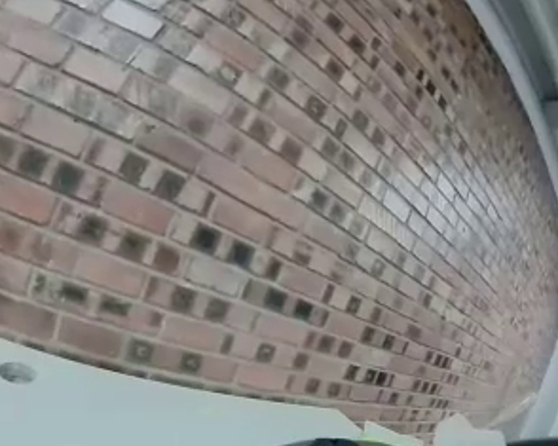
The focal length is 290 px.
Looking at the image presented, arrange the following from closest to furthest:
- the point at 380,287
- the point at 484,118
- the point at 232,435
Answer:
the point at 232,435 < the point at 380,287 < the point at 484,118

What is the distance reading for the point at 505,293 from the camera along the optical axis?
1.153 meters

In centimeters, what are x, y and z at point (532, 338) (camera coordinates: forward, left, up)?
(147.2, -184.6, -75.4)

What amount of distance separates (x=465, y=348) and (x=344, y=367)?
28.01 inches

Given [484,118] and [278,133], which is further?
[484,118]

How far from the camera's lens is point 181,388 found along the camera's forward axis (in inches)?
19.35

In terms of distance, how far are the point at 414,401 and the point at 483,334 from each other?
53.8cm

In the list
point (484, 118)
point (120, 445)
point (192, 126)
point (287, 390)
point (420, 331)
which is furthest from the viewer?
point (484, 118)

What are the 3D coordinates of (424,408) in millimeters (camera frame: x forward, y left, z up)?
(864, -562, -714)

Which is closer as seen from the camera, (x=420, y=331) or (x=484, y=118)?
(x=420, y=331)

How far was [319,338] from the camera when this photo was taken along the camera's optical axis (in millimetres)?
652

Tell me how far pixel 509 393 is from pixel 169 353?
2.195m

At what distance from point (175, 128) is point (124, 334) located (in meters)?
0.379

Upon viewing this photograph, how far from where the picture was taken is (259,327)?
585 millimetres

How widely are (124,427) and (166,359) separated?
0.191 m

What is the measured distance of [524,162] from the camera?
1.230m

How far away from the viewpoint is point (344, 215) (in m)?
0.685

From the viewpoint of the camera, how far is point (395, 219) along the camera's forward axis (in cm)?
76.5

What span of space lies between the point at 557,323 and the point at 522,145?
6.790 feet

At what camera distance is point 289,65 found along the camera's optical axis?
62.3 centimetres

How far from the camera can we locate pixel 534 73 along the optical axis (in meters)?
1.379

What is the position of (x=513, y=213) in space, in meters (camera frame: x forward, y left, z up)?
(1.154, -1.135, 0.109)

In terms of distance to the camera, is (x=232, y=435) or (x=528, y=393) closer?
(x=232, y=435)
